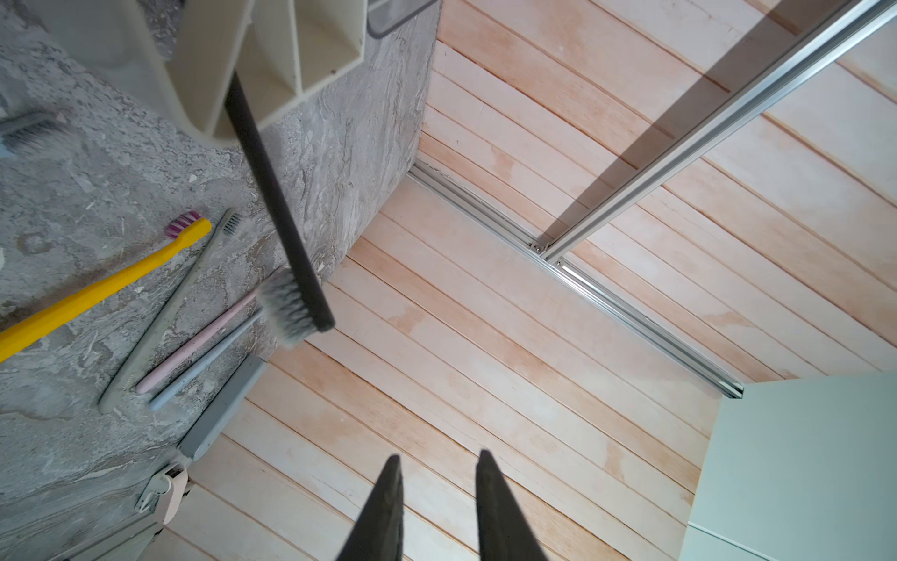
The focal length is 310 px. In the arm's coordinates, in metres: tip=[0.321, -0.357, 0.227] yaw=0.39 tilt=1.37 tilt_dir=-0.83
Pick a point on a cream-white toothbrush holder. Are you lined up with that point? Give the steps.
Cream-white toothbrush holder: pixel (203, 63)
Going straight down, the gripper lands: left of the image
Error right in the image ≈ 0.057 m
Error up in the image ≈ 0.017 m
Image right, in the arm's axes = (cos(yaw), sin(yaw)) = (cos(0.39), sin(0.39)) = (0.925, 0.380)
Image up, in the arm's axes = (-sin(yaw), cos(yaw)) = (-0.380, 0.925)
Move = error right × image right + error up × image up = 0.057 × (0.925, 0.380) + 0.017 × (-0.380, 0.925) = (0.046, 0.037) m
New position = tip + move = (0.321, -0.357) + (0.046, 0.037) = (0.367, -0.320) m
Distance to move = √(0.046² + 0.037²) = 0.059 m
Lined up (within 0.02 m)? 0.059 ≥ 0.02, so no
